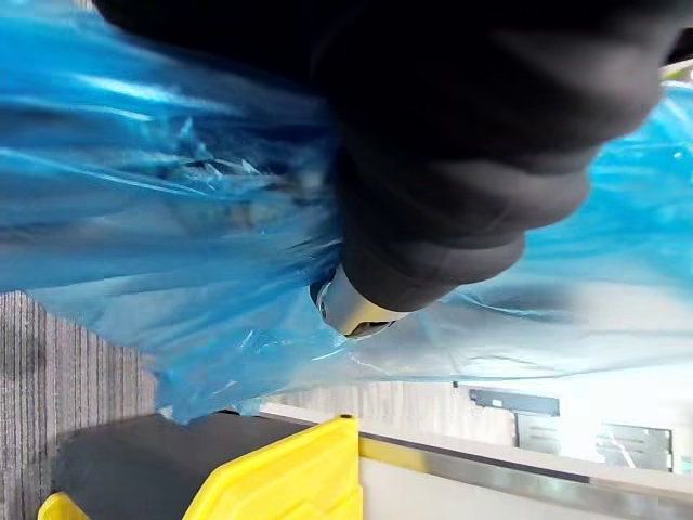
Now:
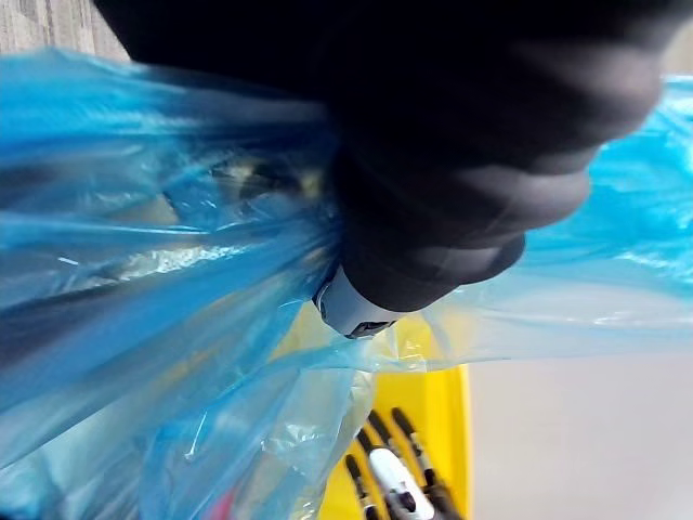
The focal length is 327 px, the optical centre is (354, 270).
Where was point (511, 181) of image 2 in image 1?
on the gripper
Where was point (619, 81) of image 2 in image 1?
on the gripper
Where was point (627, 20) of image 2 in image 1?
on the gripper
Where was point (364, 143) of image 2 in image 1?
on the gripper
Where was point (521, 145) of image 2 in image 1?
on the gripper
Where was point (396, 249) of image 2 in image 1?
on the gripper
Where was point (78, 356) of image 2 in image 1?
out of view
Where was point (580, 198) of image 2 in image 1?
on the gripper
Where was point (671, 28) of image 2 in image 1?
on the gripper
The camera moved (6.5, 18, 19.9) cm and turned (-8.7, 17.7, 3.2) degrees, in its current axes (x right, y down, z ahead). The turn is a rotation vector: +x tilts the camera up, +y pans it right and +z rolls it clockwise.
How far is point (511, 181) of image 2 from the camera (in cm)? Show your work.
In image 1: it moves with the camera, so can't triangulate
Depth ≈ 5.7 cm
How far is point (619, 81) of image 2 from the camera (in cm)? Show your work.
In image 1: it moves with the camera, so can't triangulate
Depth ≈ 5.2 cm
